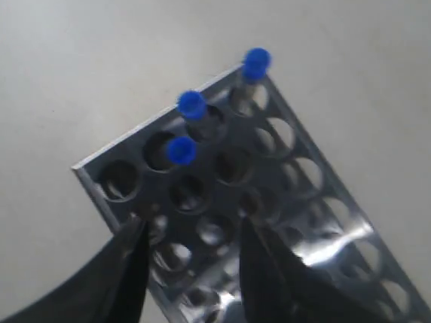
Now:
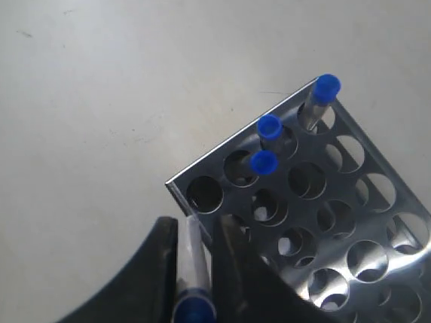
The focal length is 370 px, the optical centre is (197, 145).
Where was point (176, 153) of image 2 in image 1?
[101, 137]
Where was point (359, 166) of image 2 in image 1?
[288, 150]
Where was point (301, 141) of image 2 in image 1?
[230, 125]
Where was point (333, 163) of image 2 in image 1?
[263, 147]
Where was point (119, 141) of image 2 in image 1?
[35, 122]
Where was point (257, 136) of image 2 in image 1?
[182, 118]
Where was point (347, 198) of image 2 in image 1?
[275, 185]
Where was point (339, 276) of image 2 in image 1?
hidden
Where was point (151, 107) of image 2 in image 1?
[73, 85]
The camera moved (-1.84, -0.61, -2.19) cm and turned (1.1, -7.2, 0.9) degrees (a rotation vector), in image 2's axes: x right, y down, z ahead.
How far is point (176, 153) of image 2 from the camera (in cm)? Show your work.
Match in image 1: (101, 137)
Lens distortion: small
Corrected for the turn = (101, 137) rotated by (-1.1, 7.2, -0.9) degrees = (149, 145)
Shift in x = 149 − 176 = -27 px
Pixels from centre = 149 − 197 = -48 px
Depth = (focal length × move right − pixels from centre × move ahead) ÷ shift = (370 × (-1.84) − (-48) × (-2.19)) ÷ (-27) = (-680.8 − 105.12) ÷ (-27) = -785.92 ÷ (-27) = 29.1 cm
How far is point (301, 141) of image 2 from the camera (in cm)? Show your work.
Match in image 1: (230, 125)
Lens distortion: small
Corrected for the turn = (230, 125) rotated by (-1.1, 7.2, -0.9) degrees = (277, 131)
Shift in x = 277 − 301 = -24 px
Pixels from centre = 277 − 197 = 80 px
Depth = (focal length × move right − pixels from centre × move ahead) ÷ shift = (370 × (-1.84) − 80 × (-2.19)) ÷ (-24) = (-680.8 − (-175.2)) ÷ (-24) = -505.6 ÷ (-24) = 21.1 cm
